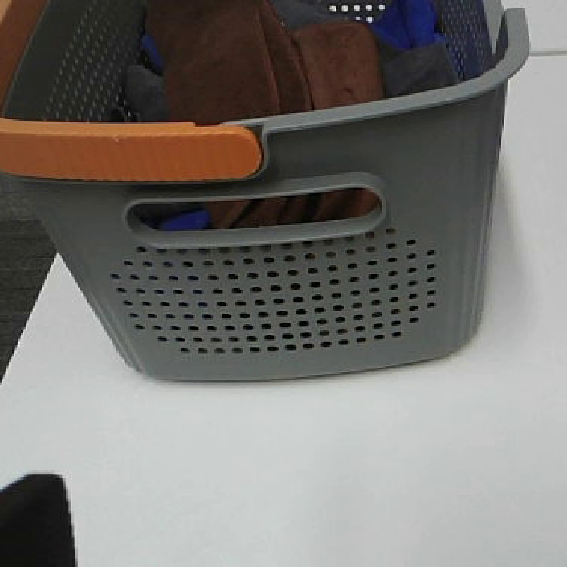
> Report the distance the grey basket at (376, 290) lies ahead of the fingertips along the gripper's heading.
That'd be 0.298 m.
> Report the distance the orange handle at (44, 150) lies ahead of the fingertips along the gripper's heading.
That'd be 0.237 m.
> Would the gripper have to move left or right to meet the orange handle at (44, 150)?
I'd say left.
